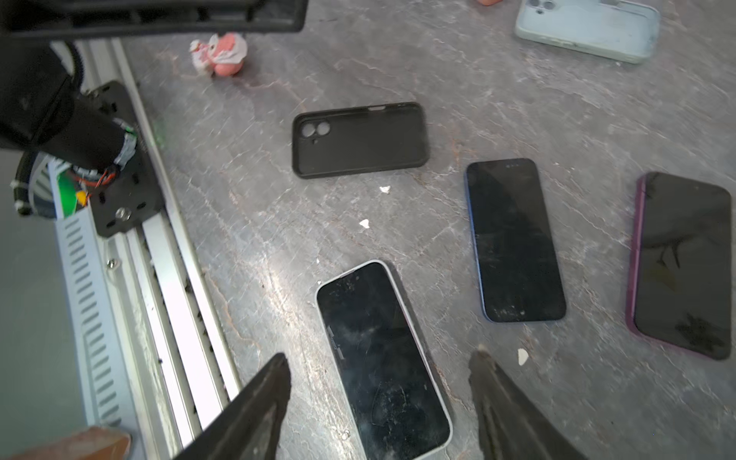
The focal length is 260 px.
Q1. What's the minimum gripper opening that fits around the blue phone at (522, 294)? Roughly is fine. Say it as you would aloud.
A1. seventy-one millimetres

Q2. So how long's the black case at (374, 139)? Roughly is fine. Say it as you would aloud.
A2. one hundred fifty-two millimetres

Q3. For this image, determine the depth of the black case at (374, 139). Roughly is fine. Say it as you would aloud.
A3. two hundred ninety-three millimetres

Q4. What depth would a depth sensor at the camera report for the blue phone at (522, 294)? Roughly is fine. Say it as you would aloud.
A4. two hundred thirty-one millimetres

